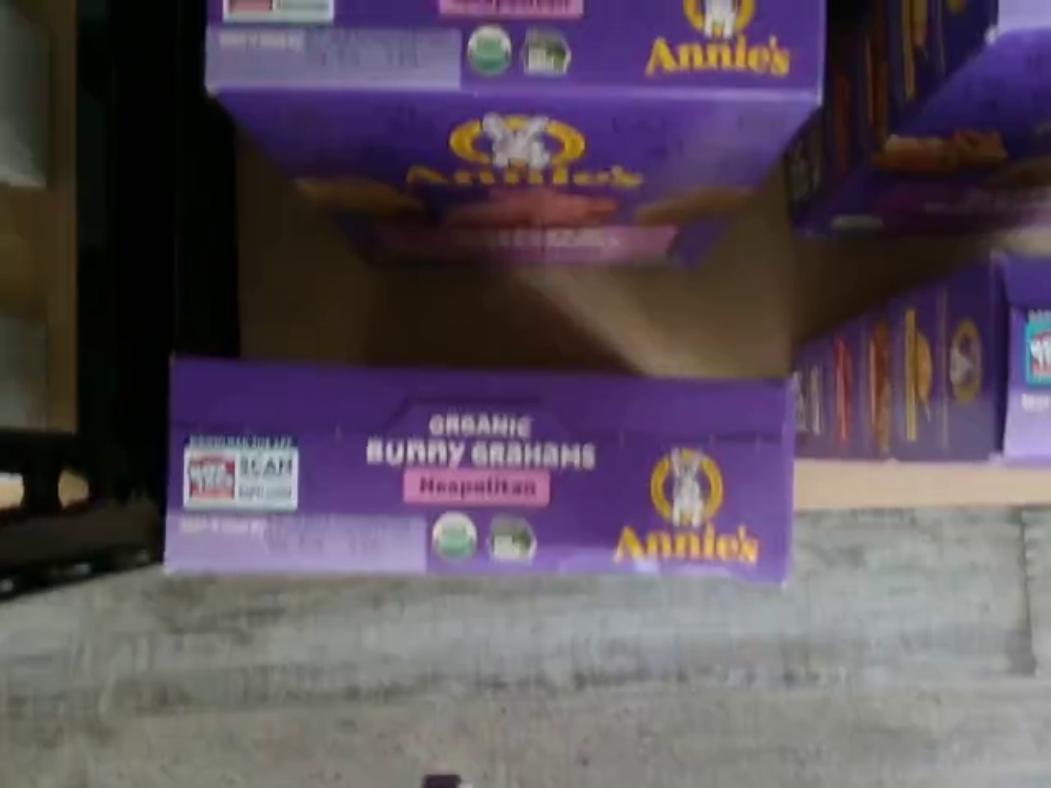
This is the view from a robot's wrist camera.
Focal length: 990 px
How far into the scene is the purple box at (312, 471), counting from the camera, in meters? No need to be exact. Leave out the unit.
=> 0.21
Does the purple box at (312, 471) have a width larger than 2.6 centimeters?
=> yes
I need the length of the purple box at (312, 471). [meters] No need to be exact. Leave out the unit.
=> 0.13
